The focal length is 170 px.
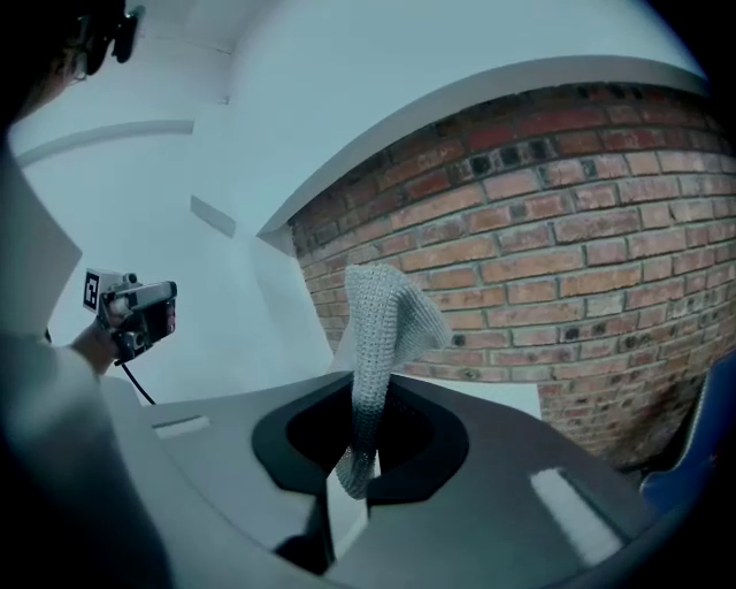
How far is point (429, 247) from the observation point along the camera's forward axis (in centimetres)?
41.5

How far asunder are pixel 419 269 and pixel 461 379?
0.363 metres

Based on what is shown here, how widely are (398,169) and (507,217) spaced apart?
0.285 meters

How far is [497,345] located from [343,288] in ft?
1.710

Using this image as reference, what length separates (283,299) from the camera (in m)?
0.701

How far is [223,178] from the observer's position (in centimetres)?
53.3

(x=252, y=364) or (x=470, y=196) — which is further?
(x=252, y=364)

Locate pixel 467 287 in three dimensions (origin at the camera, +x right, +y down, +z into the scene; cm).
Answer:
(24.1, -0.7, 38.8)

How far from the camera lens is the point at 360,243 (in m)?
0.531

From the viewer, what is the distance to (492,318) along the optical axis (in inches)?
14.54

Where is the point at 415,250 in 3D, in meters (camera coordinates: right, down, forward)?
(0.123, -0.104, 0.437)

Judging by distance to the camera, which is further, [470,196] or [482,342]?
[482,342]

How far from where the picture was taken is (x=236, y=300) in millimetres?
572

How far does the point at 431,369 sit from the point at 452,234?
1.370ft

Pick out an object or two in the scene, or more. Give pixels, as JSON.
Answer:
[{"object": "cloth", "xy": [388, 328]}]

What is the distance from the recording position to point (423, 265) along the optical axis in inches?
17.19

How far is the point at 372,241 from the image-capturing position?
506 mm

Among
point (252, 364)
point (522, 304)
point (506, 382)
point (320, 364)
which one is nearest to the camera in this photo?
point (522, 304)
